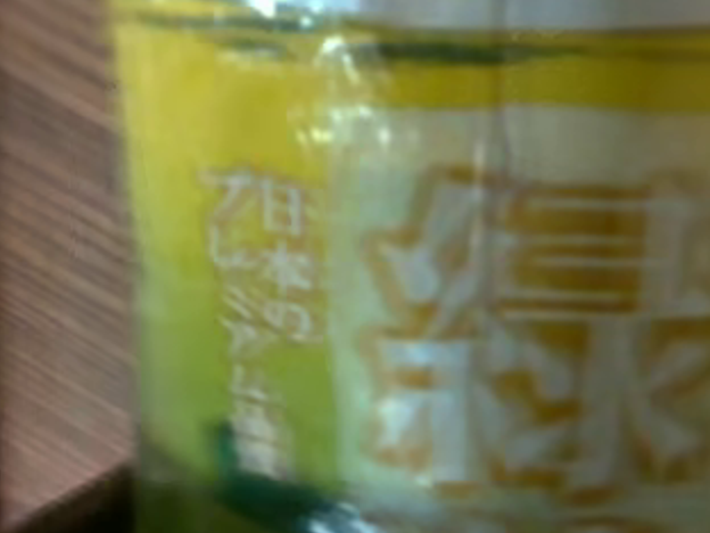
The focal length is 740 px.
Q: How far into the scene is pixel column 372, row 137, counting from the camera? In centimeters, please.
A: 6.4 cm
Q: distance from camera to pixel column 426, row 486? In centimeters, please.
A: 6.5 cm
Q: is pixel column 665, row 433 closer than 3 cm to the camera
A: no
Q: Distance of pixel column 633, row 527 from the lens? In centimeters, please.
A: 6.5 cm
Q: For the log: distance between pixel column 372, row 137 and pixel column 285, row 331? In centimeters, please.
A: 1.9 cm
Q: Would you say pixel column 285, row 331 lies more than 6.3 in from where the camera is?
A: no
